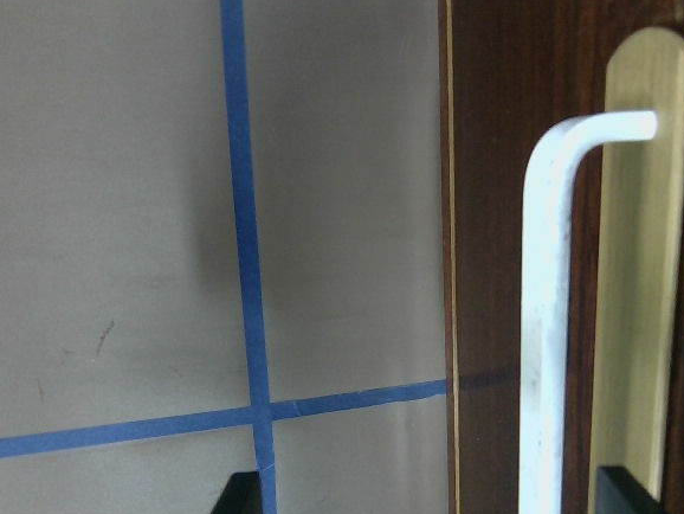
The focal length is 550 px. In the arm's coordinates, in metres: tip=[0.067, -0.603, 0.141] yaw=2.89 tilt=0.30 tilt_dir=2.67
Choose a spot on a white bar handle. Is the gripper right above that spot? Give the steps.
White bar handle: pixel (546, 352)
Going straight down, the gripper lands at: (328, 345)
Offset right in the image ≈ 0.030 m
Offset up in the image ≈ 0.040 m
Image right, in the arm's axes = (cos(yaw), sin(yaw)) = (cos(2.89), sin(2.89)) = (-0.969, 0.249)
Image up, in the arm's axes = (-sin(yaw), cos(yaw)) = (-0.249, -0.969)
Move = offset right * image right + offset up * image up = 0.030 * (-0.969, 0.249) + 0.040 * (-0.249, -0.969) = (-0.039, -0.031) m
Target = tip + move = (0.067, -0.603) + (-0.039, -0.031) = (0.028, -0.634) m
Distance to move = sqrt((-0.039)^2 + (-0.031)^2) = 0.050 m
Lined up (within 0.02 m)? 0.050 >= 0.02, so no
